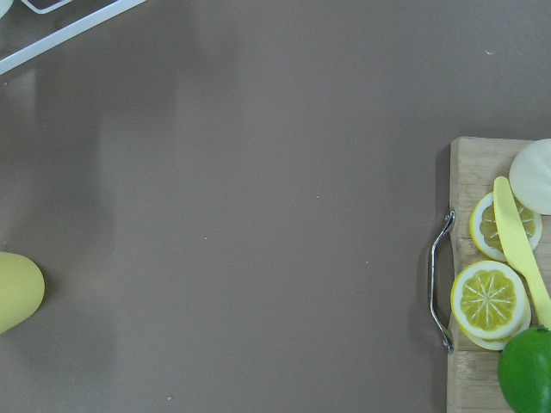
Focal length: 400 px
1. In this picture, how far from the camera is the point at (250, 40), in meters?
0.350
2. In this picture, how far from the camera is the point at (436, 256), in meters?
0.337
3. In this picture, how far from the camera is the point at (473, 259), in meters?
0.322
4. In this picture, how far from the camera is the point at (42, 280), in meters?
0.327
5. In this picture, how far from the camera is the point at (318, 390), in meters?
0.327
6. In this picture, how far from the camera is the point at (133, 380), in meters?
0.326
